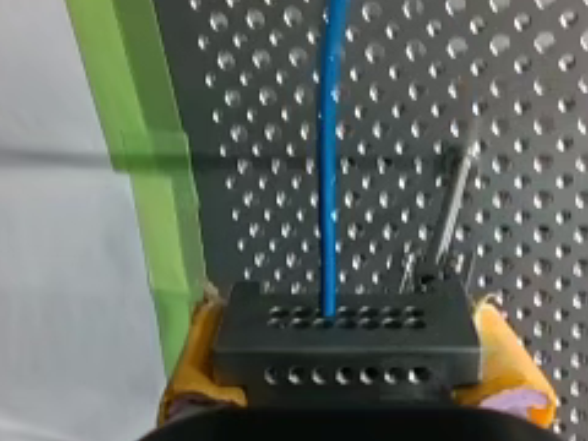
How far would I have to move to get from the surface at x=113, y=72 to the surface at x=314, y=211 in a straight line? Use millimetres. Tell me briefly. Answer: distance from the surface at x=113, y=72 to the surface at x=314, y=211 is roughly 134 millimetres
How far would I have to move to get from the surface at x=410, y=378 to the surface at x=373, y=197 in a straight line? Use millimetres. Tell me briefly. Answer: distance from the surface at x=410, y=378 to the surface at x=373, y=197 is roughly 289 millimetres
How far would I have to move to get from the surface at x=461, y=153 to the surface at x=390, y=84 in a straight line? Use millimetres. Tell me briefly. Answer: distance from the surface at x=461, y=153 to the surface at x=390, y=84 is roughly 50 millimetres
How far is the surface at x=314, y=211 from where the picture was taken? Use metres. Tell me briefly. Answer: The surface at x=314, y=211 has a depth from the camera of 0.414 metres.
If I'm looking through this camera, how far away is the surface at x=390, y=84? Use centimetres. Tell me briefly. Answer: The surface at x=390, y=84 has a depth from the camera of 36.8 centimetres.
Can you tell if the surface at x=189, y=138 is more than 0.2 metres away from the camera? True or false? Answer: true
